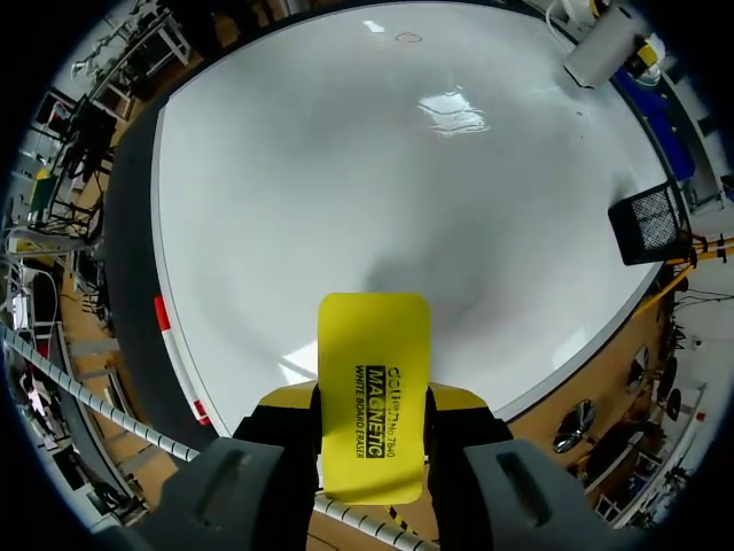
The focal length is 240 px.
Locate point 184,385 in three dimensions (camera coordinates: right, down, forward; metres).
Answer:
(-0.195, 0.107, 0.175)

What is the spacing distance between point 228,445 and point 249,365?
0.145 metres

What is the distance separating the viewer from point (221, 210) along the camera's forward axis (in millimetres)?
185

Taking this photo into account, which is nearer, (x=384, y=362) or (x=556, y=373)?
(x=384, y=362)

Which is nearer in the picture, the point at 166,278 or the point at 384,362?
the point at 384,362

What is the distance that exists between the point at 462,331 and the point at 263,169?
218 mm

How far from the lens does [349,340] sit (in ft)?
0.316

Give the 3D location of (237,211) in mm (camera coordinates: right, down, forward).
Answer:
(-120, -61, 184)

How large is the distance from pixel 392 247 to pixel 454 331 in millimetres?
78

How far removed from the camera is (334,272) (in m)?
0.178

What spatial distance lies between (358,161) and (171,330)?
0.245 metres

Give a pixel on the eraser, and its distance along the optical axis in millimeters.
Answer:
[373,385], 92 millimeters

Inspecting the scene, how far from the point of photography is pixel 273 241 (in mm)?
181

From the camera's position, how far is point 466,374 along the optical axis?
17.1 centimetres

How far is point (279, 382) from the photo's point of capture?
0.174 m

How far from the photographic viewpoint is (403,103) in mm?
184

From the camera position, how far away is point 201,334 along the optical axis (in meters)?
0.179

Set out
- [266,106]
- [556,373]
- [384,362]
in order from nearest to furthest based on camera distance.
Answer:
1. [384,362]
2. [556,373]
3. [266,106]
